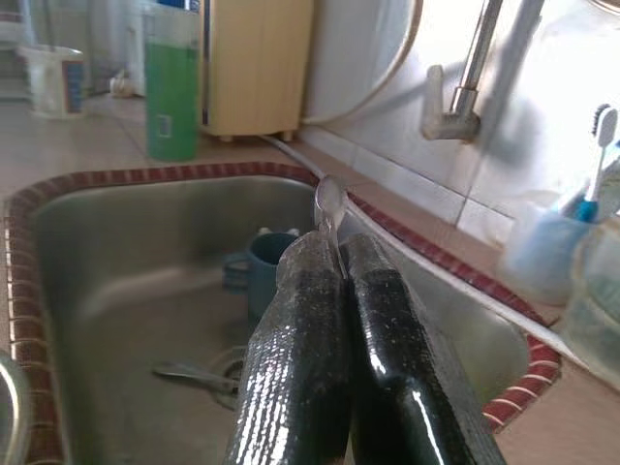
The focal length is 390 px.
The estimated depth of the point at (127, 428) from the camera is thirty-four centimetres.
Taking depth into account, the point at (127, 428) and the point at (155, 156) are thirty-one centimetres apart.
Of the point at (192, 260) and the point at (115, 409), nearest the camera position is the point at (115, 409).
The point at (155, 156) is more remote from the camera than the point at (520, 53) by eleven centimetres.
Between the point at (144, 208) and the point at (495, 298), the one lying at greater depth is the point at (144, 208).
